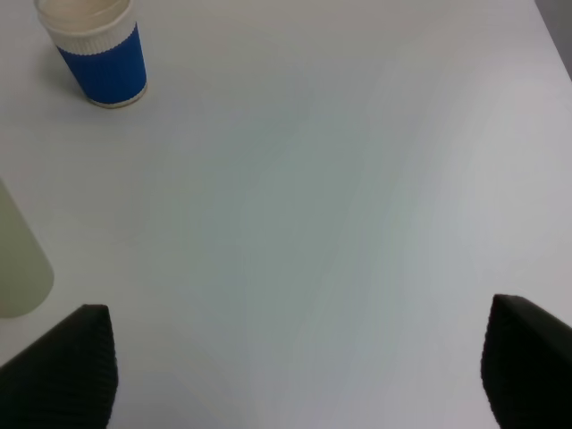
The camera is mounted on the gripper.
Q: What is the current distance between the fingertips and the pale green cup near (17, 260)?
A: 28.2 cm.
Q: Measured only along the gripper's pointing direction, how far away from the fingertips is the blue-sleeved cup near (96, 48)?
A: 34.2 cm.
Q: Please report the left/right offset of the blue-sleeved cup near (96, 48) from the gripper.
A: 14.9 cm to the left.
